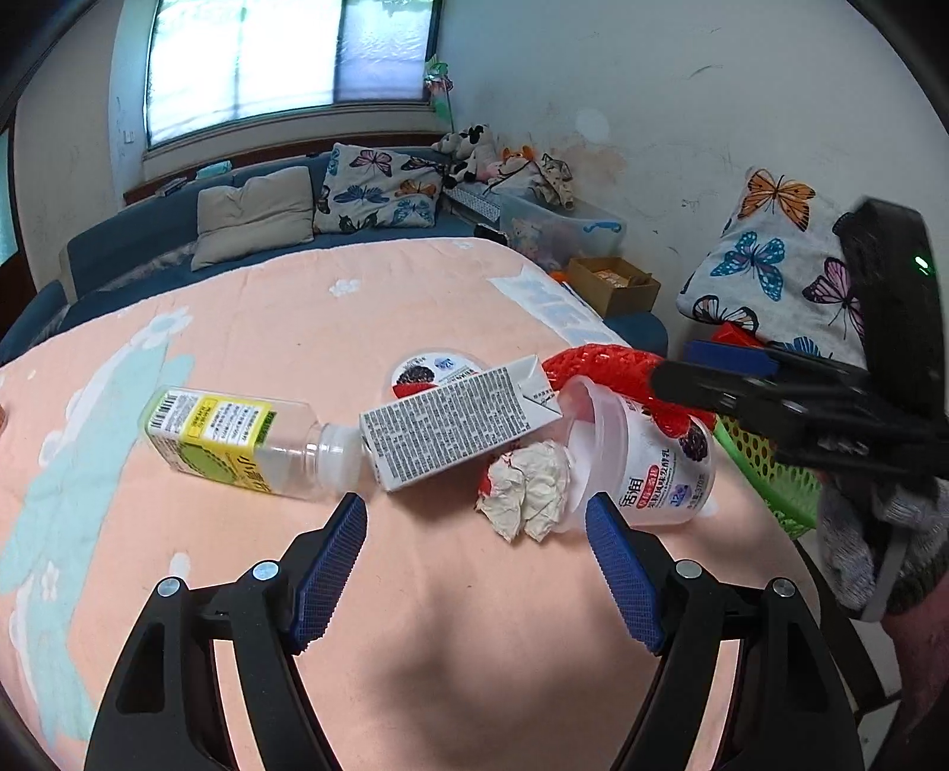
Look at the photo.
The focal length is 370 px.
In 'the crumpled tissue is ___ the camera than the round lid', which phrase, farther from or closer to, would make the sentence wrong? Answer: farther from
Which way should the camera pan to bring the white yogurt cup to the centre of the view, right or left? Answer: right
To look directly at the white yogurt cup, should a person sharing the camera's viewpoint turn right or left? Answer: right
